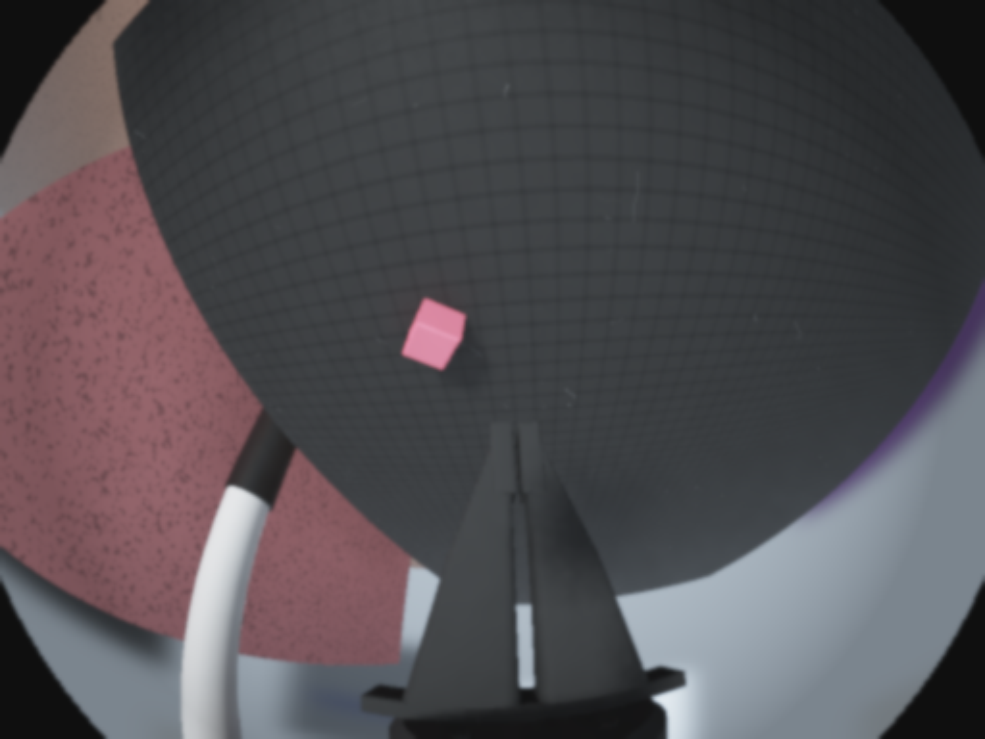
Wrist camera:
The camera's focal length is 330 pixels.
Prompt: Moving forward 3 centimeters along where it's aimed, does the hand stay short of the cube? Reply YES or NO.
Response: YES.

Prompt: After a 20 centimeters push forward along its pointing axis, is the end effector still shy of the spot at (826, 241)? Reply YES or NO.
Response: NO.

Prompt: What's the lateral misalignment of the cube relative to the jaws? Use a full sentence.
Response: Compared with the fingertips, the cube sits off to the side by 3.5 centimeters left.

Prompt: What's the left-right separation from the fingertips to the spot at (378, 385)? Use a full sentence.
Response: To be in line with the spot at (378, 385), the fingertips should slide 8.9 centimeters left.

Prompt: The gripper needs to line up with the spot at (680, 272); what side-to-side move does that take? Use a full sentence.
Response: Laterally, the spot at (680, 272) lies away from the gripper tips by 10.0 centimeters right.

